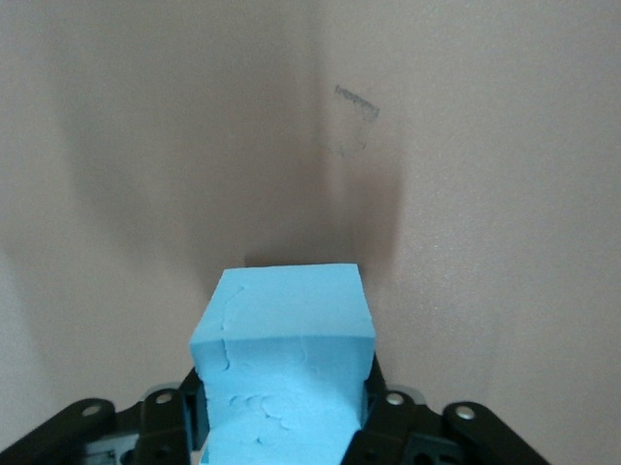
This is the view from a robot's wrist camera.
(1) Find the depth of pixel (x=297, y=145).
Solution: From where the picture was taken, pixel (x=297, y=145) is about 0.157 metres away.
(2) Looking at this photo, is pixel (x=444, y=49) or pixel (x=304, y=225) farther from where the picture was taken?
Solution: Of pixel (x=444, y=49) and pixel (x=304, y=225), the one with the larger depth is pixel (x=304, y=225).
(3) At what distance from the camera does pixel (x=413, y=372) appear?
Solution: Pixel (x=413, y=372) sits 0.189 metres from the camera.
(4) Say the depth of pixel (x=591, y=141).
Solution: The depth of pixel (x=591, y=141) is 0.147 metres.
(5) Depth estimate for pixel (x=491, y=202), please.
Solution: The estimated depth of pixel (x=491, y=202) from the camera is 0.158 metres.
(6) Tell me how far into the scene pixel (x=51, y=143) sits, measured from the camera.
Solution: The distance from the camera to pixel (x=51, y=143) is 0.166 metres.
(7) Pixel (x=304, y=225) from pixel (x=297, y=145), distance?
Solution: The real-world distance between pixel (x=304, y=225) and pixel (x=297, y=145) is approximately 0.035 metres.
